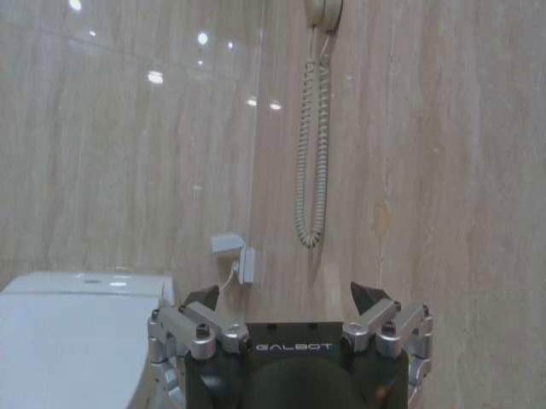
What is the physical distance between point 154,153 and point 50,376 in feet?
1.929

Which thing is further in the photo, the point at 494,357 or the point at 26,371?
the point at 26,371

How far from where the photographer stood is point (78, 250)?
875mm

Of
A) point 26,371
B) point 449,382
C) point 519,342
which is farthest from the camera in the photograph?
point 26,371

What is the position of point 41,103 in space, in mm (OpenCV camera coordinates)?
(-753, -264, 880)

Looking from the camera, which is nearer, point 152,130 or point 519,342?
point 519,342

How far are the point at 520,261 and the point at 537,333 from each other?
36mm

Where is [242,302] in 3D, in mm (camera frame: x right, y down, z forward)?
(-116, 249, 1002)

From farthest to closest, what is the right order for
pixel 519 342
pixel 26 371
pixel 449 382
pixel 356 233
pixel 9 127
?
pixel 9 127 > pixel 26 371 > pixel 356 233 > pixel 449 382 > pixel 519 342

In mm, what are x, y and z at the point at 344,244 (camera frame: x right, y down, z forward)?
(106, 38, 417)

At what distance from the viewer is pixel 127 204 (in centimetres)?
92.7

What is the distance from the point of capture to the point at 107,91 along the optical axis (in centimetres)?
93.8

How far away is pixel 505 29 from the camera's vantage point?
215mm

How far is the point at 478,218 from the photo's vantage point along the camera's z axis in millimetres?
222

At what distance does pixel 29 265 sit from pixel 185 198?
1.588ft

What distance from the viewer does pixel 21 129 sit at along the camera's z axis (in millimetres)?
860

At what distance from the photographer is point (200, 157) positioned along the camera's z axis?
1.006m

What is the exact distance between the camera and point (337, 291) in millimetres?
425

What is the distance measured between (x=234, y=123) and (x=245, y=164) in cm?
12.5

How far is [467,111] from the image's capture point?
0.785ft

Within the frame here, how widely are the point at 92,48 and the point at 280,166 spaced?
2.392 feet

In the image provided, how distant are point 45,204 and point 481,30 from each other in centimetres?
110.5

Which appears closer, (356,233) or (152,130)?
(356,233)
